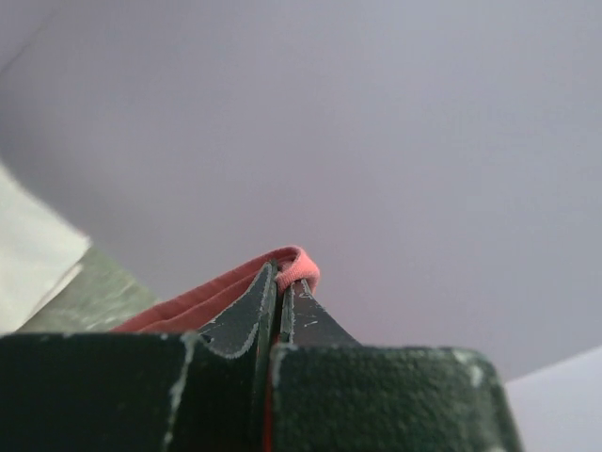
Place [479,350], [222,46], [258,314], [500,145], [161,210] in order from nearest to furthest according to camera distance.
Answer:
[258,314] < [222,46] < [500,145] < [161,210] < [479,350]

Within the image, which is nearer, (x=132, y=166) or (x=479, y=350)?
(x=132, y=166)

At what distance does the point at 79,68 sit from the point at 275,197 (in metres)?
0.379

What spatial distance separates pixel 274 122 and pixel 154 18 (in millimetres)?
233

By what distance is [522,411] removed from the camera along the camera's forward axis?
868 mm

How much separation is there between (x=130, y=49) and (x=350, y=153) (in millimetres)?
388

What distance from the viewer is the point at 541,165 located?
2.108 feet

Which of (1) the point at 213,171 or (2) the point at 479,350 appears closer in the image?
(1) the point at 213,171

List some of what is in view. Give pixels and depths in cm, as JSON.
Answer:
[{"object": "shirt", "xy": [293, 266], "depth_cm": 13.6}]

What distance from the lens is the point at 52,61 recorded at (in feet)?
1.887

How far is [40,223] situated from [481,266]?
80.0 centimetres

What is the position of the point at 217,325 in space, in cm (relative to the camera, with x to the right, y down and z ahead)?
(-1.9, 2.2, 8.5)

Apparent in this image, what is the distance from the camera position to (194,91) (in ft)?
1.955

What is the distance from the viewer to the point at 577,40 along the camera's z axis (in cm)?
54.3

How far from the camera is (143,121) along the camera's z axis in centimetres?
62.1

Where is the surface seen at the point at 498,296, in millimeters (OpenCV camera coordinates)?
(432, 147, 795)

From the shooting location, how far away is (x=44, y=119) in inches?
24.41

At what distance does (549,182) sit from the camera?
0.659 m
